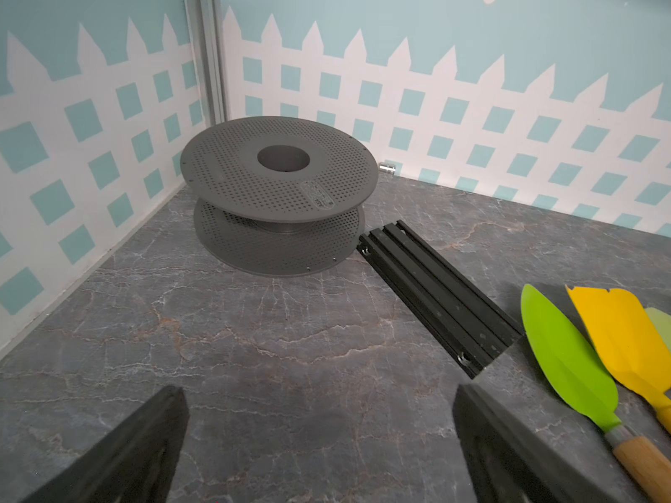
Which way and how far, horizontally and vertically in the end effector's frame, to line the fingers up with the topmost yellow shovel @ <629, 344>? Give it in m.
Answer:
Move 0.273 m right and 0.098 m down.
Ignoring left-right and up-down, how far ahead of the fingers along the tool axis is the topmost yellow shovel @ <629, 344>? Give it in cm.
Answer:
11.9 cm ahead.
